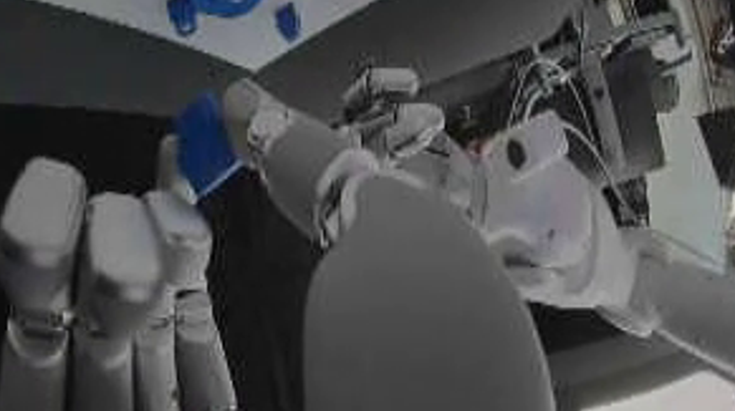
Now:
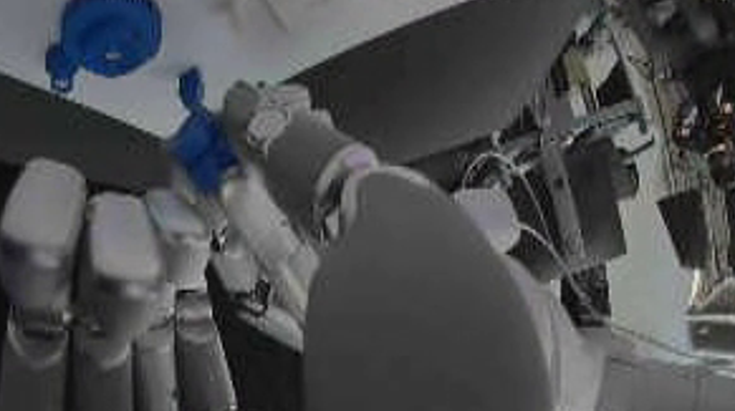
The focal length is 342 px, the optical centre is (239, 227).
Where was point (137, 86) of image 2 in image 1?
[238, 24]
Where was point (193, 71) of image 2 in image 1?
[288, 8]
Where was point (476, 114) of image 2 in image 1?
[521, 27]
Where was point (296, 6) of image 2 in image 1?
out of view
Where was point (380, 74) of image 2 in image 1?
out of view
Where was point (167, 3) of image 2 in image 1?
out of view
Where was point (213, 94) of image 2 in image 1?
[302, 25]
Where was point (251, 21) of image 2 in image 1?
out of view
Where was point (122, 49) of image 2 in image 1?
out of view
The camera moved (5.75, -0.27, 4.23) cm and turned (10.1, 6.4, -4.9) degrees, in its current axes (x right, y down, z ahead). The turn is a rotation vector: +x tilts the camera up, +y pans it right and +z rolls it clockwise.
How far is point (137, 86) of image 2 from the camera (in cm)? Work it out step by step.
In image 1: (238, 24)
Lens distortion: too large to triangulate
Estimated depth: about 25.6 cm
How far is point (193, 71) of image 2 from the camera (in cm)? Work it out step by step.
In image 1: (288, 8)
Lens distortion: too large to triangulate
Estimated depth: about 24.8 cm
